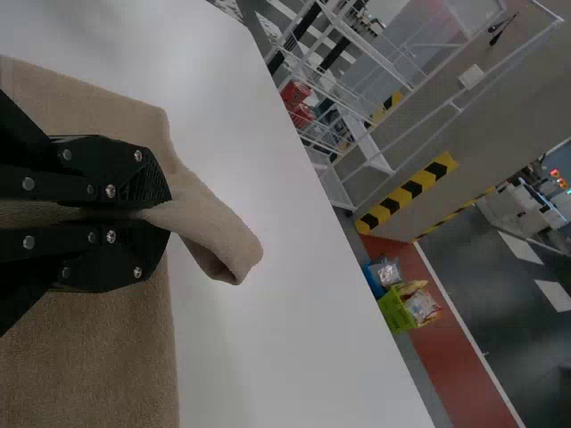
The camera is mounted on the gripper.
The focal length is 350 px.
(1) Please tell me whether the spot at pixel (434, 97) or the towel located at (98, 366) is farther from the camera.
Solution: The spot at pixel (434, 97) is the more distant one.
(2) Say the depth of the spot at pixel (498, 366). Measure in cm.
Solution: 279.5cm, roughly.
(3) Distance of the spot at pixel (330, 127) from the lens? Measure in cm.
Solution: Around 232.7cm.
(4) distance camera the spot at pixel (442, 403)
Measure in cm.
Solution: About 199.3cm.
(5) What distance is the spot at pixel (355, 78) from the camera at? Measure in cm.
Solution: Close to 272.9cm.
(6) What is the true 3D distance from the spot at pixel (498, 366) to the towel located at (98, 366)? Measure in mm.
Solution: It's about 3322mm.
